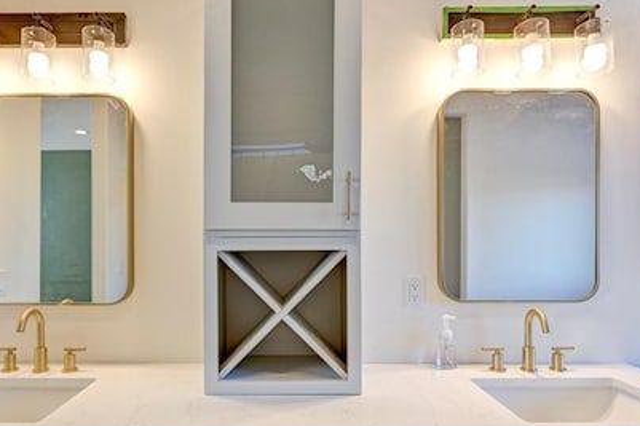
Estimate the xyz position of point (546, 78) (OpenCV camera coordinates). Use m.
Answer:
(0.76, -0.45, 1.84)

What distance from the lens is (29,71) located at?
1665 millimetres

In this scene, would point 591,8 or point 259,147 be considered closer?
point 259,147

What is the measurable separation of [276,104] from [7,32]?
1025 mm

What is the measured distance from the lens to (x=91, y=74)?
170 centimetres

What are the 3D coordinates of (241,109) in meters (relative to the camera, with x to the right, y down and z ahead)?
(-0.22, -0.28, 1.41)

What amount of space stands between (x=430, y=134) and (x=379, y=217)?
333 mm

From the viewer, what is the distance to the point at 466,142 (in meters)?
1.82

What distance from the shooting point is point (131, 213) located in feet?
5.64

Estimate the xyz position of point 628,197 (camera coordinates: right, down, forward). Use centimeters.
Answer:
(104, -5, 186)

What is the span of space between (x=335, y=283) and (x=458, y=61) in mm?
840

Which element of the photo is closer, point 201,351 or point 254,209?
point 254,209

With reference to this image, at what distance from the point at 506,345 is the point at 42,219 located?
1641 millimetres

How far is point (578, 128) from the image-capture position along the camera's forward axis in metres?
1.84

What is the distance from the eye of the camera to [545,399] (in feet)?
5.32

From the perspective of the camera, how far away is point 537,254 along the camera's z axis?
181 centimetres

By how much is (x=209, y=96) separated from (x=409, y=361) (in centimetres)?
109

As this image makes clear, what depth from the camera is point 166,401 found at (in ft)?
4.34

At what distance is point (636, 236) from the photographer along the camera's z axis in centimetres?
185

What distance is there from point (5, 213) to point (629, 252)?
7.02 ft

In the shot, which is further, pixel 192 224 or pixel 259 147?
pixel 192 224
